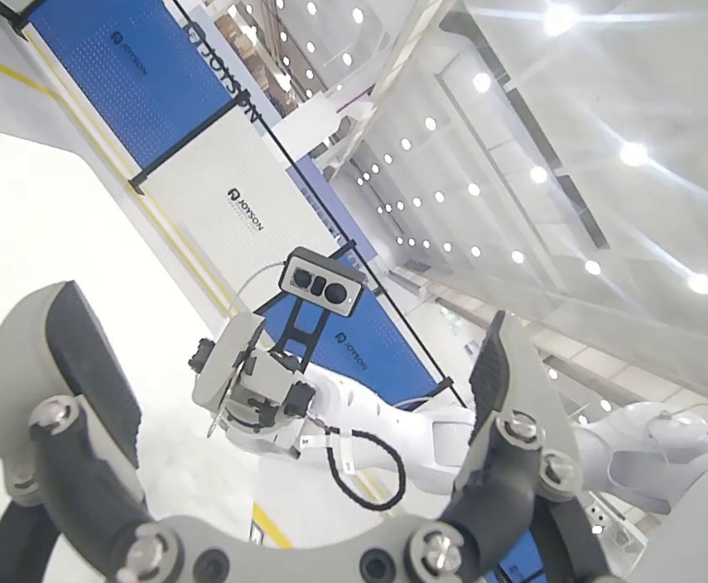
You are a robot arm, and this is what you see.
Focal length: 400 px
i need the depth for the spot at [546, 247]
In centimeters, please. Approx. 801.5 centimeters.
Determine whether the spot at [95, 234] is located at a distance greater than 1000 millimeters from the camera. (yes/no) No.
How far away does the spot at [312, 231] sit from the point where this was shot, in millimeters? Approx. 3161 millimeters.
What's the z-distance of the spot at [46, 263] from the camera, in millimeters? Approx. 392 millimeters.
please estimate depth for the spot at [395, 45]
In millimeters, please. Approx. 6879 millimeters.
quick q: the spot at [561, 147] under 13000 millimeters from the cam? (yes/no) Yes.
